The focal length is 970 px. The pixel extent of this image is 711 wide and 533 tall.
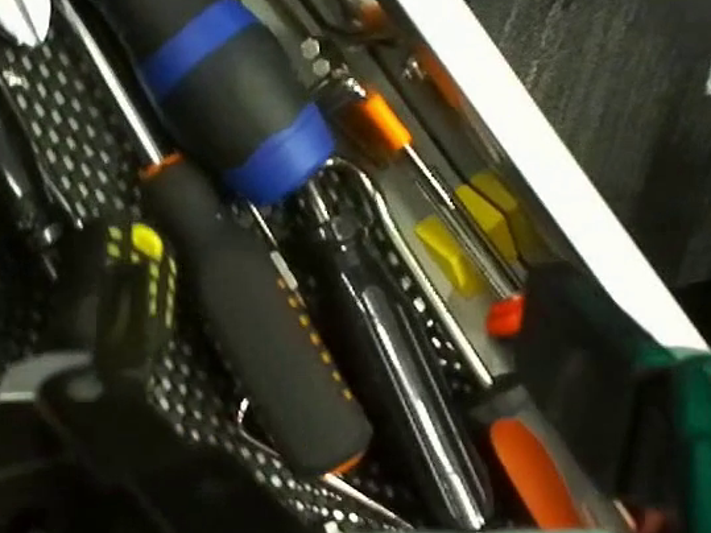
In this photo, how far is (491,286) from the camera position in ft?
1.293

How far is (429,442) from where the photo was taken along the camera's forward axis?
0.377 meters

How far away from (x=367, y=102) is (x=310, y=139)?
0.028 m

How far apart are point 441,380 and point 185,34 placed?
0.164m

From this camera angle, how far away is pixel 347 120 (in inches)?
14.58

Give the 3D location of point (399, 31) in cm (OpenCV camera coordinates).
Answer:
(1.4, -8.3, 35.1)

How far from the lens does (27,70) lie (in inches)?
13.65

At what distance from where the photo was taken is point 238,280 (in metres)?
0.361

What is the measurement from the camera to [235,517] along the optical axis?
0.283ft

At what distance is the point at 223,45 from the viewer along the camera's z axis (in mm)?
340

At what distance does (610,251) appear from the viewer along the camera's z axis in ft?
1.174

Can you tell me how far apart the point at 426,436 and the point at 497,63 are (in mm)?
140

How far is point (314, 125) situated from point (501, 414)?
0.437 ft

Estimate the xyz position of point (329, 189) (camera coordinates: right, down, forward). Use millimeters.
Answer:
(-11, -29, 372)

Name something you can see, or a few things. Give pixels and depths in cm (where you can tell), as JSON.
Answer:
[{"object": "black mat", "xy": [61, 118]}, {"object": "chunky black handle", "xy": [184, 24], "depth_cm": 33.9}, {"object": "dark grey handle", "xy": [268, 333], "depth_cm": 36.3}]
